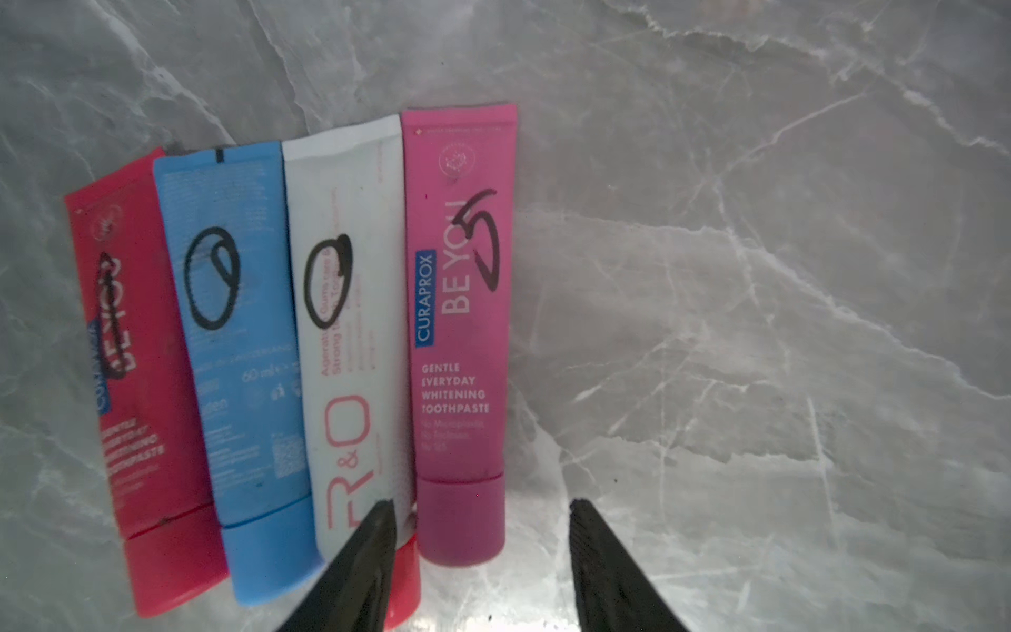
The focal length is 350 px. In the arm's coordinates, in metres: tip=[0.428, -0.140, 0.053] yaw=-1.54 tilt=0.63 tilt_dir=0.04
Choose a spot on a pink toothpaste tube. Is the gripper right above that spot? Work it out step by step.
Pink toothpaste tube: at (458, 143)
Going straight down, the gripper lands at: (491, 503)
Offset right in the image ≈ -0.012 m
Offset up in the image ≈ 0.115 m
Image right, in the arm's axes = (cos(yaw), sin(yaw)) = (cos(-1.54), sin(-1.54)) = (0.031, -1.000)
Image up, in the arm's axes = (-sin(yaw), cos(yaw)) = (1.000, 0.031)
Move = offset right * image right + offset up * image up = -0.012 * (0.031, -1.000) + 0.115 * (1.000, 0.031) = (0.115, 0.016) m
Goal = tip + move = (0.428, -0.140) + (0.115, 0.016) = (0.543, -0.124) m
Distance to move = sqrt(0.115^2 + 0.016^2) = 0.116 m
Lined up (within 0.02 m)? 0.116 >= 0.02, so no
